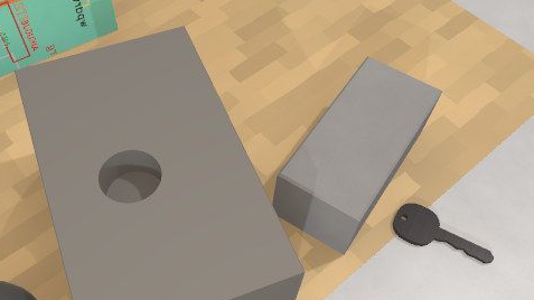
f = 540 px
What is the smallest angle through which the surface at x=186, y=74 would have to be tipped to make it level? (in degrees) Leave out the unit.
0
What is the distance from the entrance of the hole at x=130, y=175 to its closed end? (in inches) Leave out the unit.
0.7
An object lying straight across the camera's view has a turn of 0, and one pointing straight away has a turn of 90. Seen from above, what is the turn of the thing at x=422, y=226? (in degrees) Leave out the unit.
28
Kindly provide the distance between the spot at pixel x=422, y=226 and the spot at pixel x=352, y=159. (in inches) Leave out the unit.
2.5
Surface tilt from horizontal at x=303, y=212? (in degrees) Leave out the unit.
90
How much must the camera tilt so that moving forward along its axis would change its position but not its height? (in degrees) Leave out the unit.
54
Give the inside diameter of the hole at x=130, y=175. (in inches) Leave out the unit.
1.1
